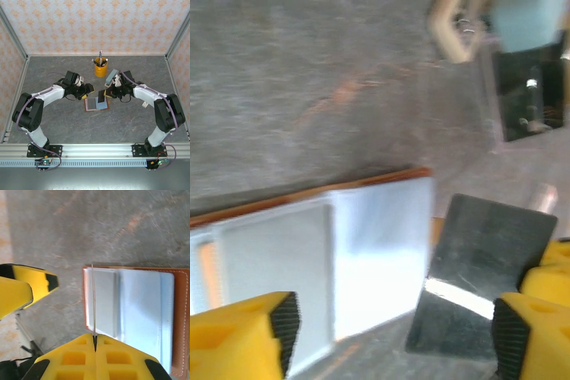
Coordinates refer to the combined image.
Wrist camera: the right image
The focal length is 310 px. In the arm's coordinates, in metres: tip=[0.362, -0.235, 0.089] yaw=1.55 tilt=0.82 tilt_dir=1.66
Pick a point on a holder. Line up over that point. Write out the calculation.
Holder: at (300, 257)
Where the gripper would land: (280, 229)
Offset right in the picture ~ 0.007 m
Offset up in the picture ~ -0.019 m
Picture right, in the arm's axes = (cos(yaw), sin(yaw)) = (cos(1.55), sin(1.55)) = (0.021, 1.000)
Picture up, in the arm's axes = (-sin(yaw), cos(yaw)) = (-1.000, 0.021)
Move = offset right * picture right + offset up * picture up = 0.007 * (0.021, 1.000) + (-0.019) * (-1.000, 0.021) = (0.019, 0.007) m
Target = tip + move = (0.362, -0.235) + (0.019, 0.007) = (0.381, -0.228) m
Distance to move = sqrt(0.019**2 + 0.007**2) = 0.02025 m
Lined up before moving (within 0.02 m)? 0.02025 >= 0.02, so no
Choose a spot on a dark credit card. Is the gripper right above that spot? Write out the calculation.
Dark credit card: at (482, 273)
Where the gripper would land: (280, 229)
Offset right in the picture ~ 0.064 m
Offset up in the picture ~ -0.025 m
Picture right, in the arm's axes = (cos(yaw), sin(yaw)) = (cos(1.55), sin(1.55)) = (0.021, 1.000)
Picture up, in the arm's axes = (-sin(yaw), cos(yaw)) = (-1.000, 0.021)
Move = offset right * picture right + offset up * picture up = 0.064 * (0.021, 1.000) + (-0.025) * (-1.000, 0.021) = (0.026, 0.063) m
Target = tip + move = (0.362, -0.235) + (0.026, 0.063) = (0.388, -0.172) m
Distance to move = sqrt(0.026**2 + 0.063**2) = 0.068 m
Lined up (within 0.02 m)? 0.068 >= 0.02, so no
